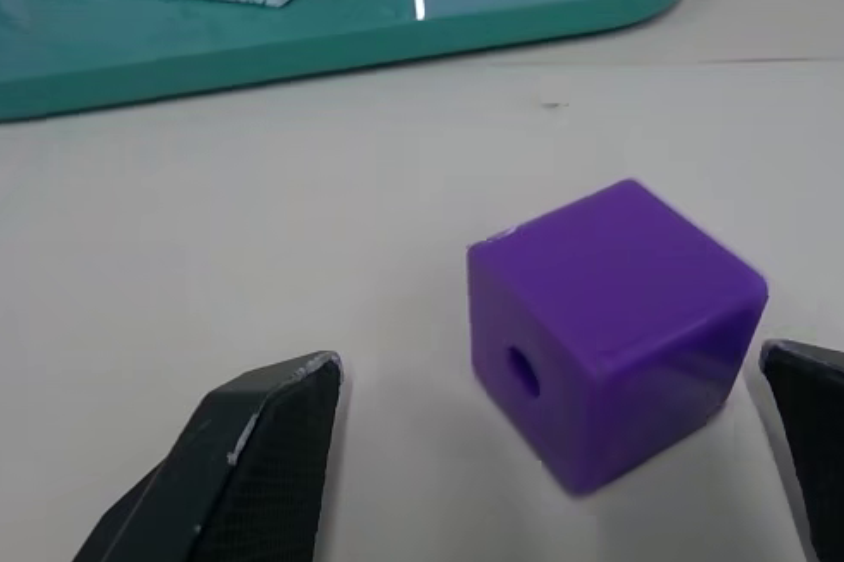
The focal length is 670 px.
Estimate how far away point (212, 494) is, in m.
0.06
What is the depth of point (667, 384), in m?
0.09
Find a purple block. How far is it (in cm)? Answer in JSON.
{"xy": [616, 332], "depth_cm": 8.3}
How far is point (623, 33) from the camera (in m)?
0.21
